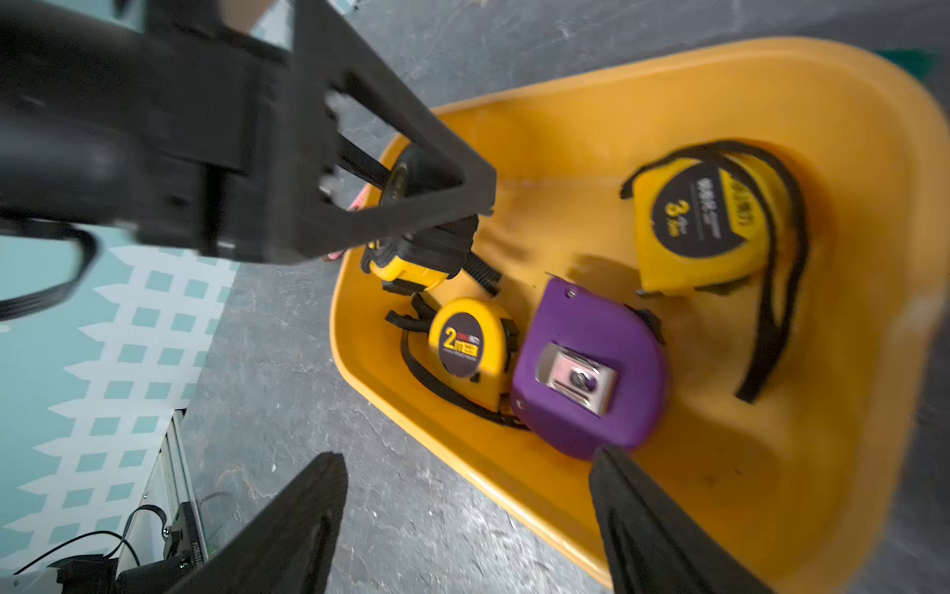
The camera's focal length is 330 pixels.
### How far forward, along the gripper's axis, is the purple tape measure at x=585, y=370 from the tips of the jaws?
5 cm

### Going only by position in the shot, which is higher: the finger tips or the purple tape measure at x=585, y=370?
the purple tape measure at x=585, y=370

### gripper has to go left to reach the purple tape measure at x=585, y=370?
no

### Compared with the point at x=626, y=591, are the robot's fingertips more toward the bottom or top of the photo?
top

